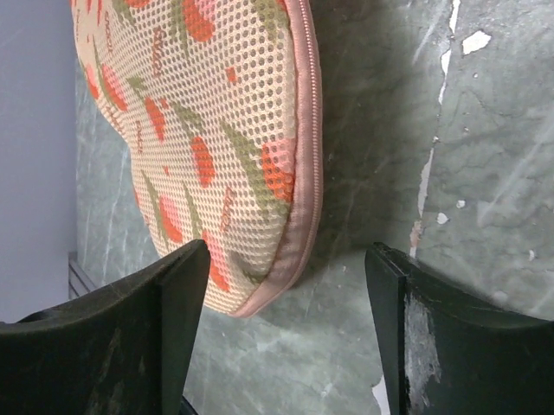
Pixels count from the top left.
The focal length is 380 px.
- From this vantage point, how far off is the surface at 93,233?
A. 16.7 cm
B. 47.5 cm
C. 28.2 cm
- B.
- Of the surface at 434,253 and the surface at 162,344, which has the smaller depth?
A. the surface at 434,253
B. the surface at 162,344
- B.
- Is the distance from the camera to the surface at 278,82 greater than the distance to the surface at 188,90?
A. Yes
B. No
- B.
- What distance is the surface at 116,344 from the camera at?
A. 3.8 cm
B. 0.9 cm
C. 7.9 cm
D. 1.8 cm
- C.
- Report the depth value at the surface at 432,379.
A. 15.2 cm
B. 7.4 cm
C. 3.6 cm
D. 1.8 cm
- B.
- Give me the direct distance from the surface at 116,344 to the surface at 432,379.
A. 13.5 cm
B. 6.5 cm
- B.
